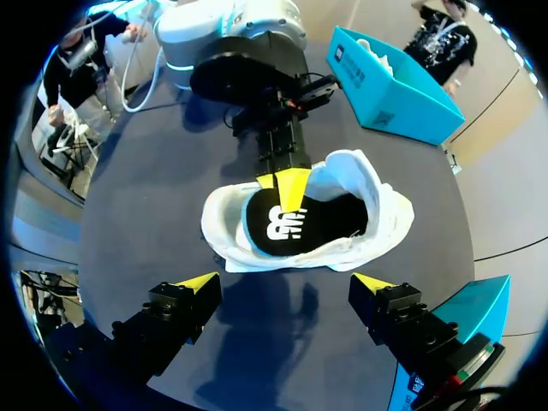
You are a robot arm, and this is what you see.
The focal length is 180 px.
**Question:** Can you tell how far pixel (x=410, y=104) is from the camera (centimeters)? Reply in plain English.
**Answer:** The camera depth at pixel (x=410, y=104) is 25.5 centimetres.

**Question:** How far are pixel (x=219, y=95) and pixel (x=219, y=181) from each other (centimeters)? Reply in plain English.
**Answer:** Taking depth into account, pixel (x=219, y=95) and pixel (x=219, y=181) are 15.2 centimetres apart.

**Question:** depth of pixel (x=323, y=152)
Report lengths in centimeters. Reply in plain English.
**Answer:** Pixel (x=323, y=152) lies at roughly 30.2 centimetres from the camera.

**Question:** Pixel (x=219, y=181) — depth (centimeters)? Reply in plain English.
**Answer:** From the viewpoint of this photo, pixel (x=219, y=181) is 26.3 centimetres away.

